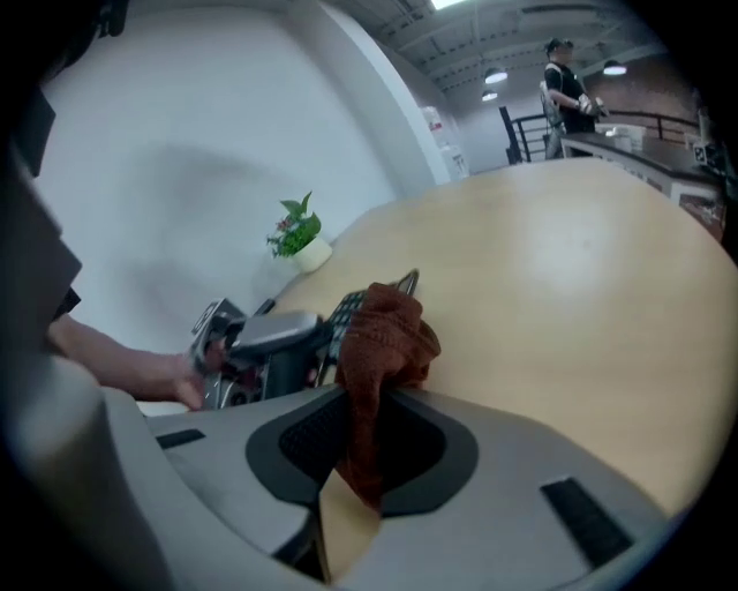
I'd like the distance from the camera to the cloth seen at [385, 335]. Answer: 10.0 centimeters
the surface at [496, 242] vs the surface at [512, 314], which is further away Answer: the surface at [496, 242]
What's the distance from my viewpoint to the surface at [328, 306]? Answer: 31.4 centimeters
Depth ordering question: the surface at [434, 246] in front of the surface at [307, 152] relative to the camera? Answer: yep
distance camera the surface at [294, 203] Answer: 47.0 centimeters
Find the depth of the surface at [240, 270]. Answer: 46.9 centimeters
